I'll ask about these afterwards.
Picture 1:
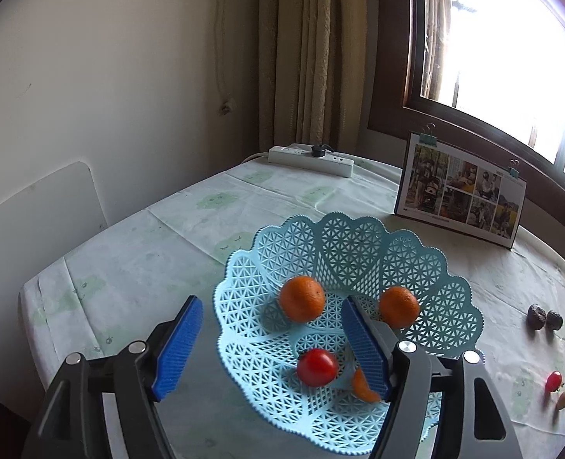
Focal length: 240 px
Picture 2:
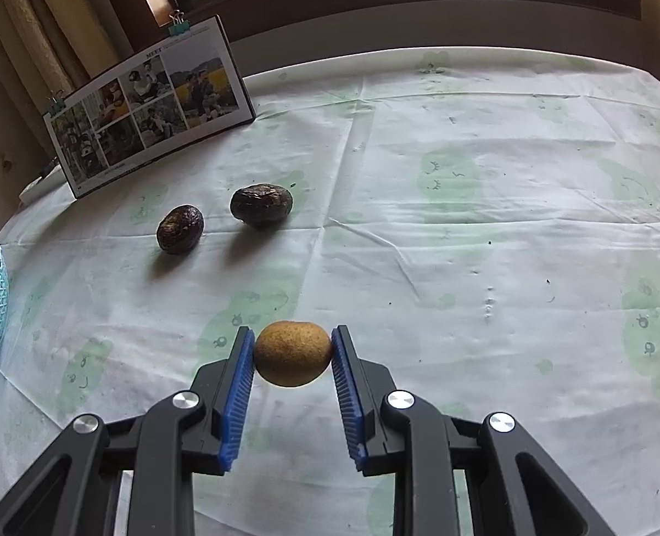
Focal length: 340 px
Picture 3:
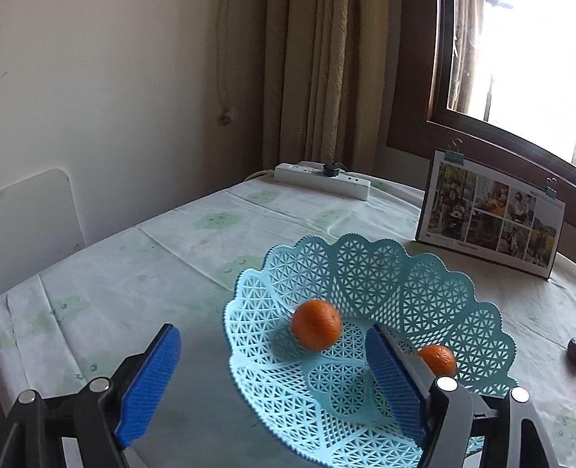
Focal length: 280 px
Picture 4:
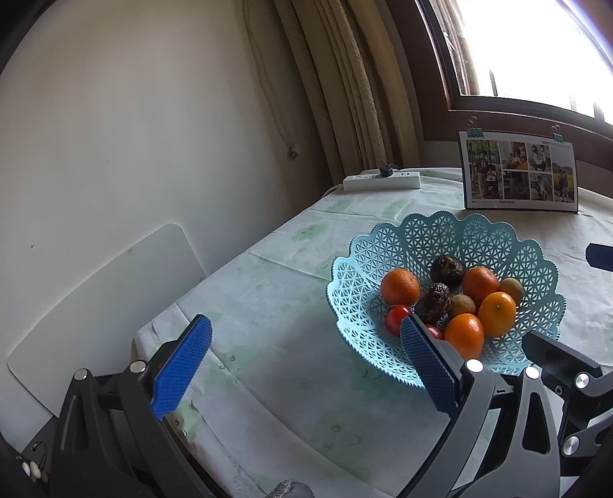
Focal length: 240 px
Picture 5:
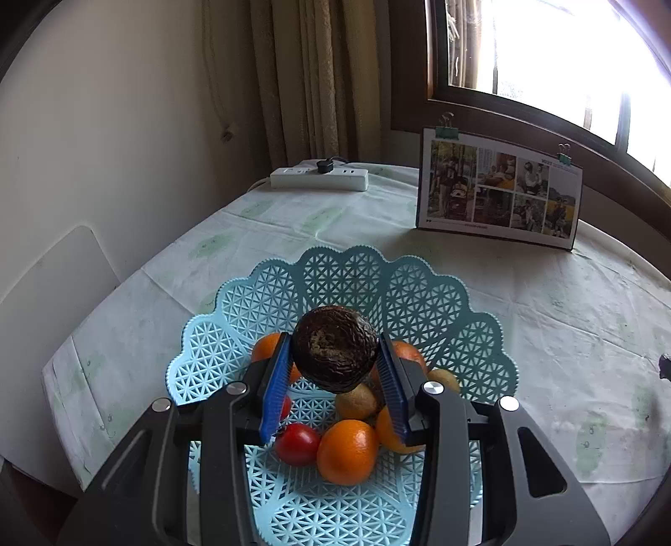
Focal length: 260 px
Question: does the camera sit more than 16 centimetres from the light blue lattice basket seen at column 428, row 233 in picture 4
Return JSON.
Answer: {"result": true}

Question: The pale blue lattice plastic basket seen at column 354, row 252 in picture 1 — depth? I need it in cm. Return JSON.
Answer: {"result_cm": 24.3}

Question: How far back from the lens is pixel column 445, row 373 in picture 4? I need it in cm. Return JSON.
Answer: {"result_cm": 6.3}

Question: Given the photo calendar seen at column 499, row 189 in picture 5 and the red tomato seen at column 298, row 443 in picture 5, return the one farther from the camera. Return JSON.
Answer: {"result": "photo calendar"}

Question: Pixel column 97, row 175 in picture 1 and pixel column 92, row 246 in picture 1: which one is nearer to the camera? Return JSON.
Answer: {"result": "pixel column 92, row 246 in picture 1"}

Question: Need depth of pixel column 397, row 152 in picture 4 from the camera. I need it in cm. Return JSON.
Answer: {"result_cm": 74.0}

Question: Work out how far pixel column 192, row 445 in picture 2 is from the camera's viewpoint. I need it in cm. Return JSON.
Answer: {"result_cm": 6.2}

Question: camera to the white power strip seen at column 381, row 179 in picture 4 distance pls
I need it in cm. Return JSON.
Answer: {"result_cm": 50.1}

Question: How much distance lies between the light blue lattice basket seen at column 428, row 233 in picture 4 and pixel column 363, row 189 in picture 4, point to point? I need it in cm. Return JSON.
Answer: {"result_cm": 30.6}

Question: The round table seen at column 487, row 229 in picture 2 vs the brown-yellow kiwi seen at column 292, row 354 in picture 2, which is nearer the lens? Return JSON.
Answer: {"result": "brown-yellow kiwi"}

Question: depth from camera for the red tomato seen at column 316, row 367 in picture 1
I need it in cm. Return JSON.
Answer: {"result_cm": 14.0}

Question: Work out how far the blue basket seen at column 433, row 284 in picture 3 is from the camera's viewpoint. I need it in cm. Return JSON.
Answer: {"result_cm": 23.7}

